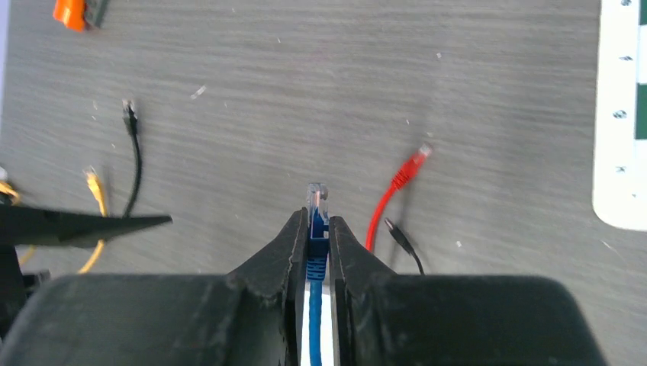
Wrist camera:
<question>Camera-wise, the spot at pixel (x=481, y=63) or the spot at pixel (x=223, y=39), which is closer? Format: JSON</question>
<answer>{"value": "spot at pixel (x=481, y=63)"}</answer>
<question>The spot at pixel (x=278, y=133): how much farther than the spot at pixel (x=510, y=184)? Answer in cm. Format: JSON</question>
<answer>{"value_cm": 8.0}</answer>
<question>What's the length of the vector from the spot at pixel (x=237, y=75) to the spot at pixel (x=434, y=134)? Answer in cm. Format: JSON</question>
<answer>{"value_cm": 21.1}</answer>
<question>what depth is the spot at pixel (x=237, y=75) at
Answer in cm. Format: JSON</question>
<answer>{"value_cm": 34.6}</answer>
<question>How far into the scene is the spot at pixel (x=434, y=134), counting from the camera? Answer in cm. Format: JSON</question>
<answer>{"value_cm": 26.9}</answer>
